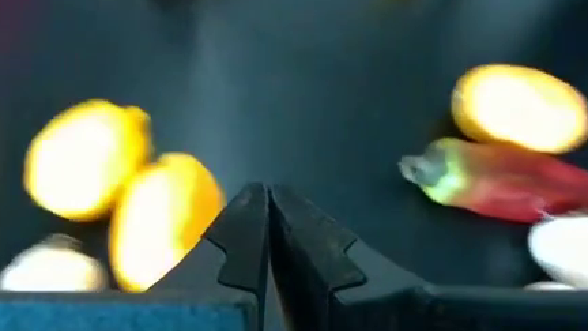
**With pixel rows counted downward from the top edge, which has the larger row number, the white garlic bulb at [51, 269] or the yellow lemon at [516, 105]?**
The white garlic bulb

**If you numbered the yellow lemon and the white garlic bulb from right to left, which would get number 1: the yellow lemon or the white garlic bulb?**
The yellow lemon

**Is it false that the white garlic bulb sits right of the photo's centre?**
Yes

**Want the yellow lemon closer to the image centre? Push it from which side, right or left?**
Right

